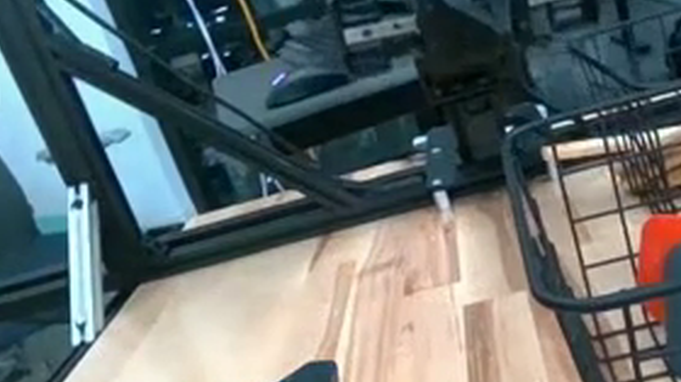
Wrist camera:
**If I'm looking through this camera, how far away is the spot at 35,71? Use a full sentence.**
The estimated depth of the spot at 35,71 from the camera is 74.3 centimetres.

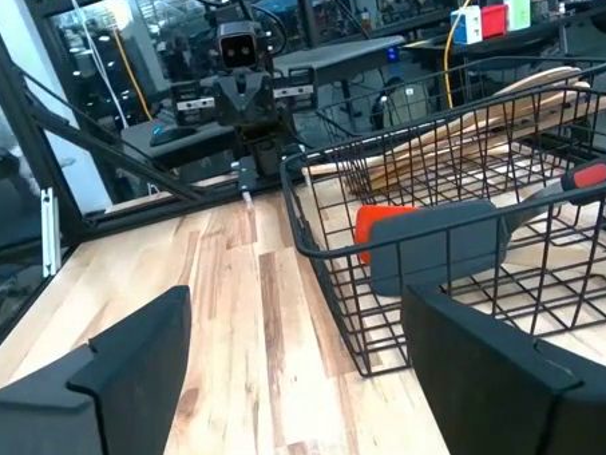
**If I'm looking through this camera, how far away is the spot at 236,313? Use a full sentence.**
The estimated depth of the spot at 236,313 from the camera is 43.4 centimetres.

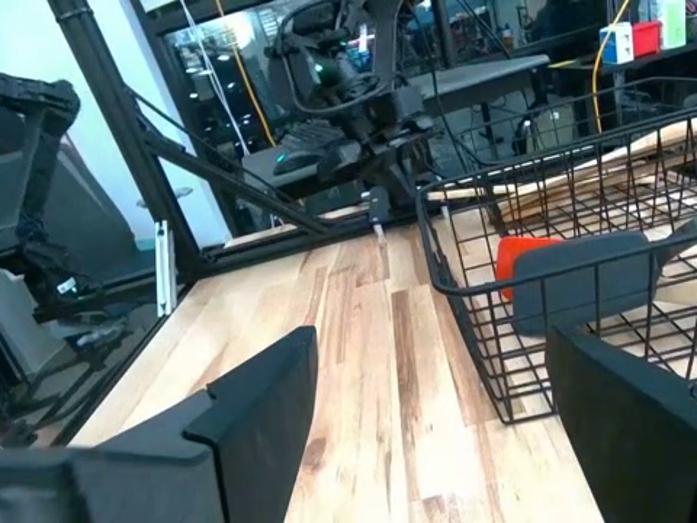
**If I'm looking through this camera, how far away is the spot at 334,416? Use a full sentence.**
The estimated depth of the spot at 334,416 from the camera is 37.6 centimetres.

